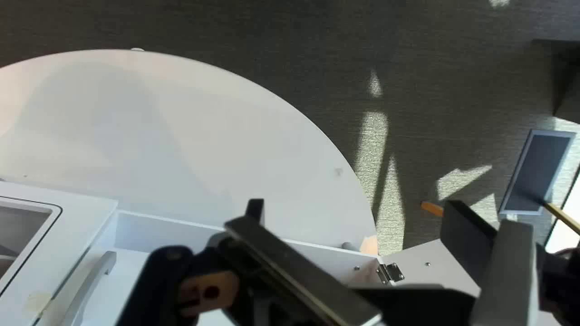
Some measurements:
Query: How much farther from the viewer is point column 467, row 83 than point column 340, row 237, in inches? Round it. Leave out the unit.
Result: 24
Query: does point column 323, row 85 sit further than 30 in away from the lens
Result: yes
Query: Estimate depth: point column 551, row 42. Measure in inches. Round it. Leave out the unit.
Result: 51
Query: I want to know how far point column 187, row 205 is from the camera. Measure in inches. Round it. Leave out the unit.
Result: 25
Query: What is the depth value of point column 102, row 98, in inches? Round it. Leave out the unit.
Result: 22
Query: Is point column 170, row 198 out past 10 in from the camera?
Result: yes
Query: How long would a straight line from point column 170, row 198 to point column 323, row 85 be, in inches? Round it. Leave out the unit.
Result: 32
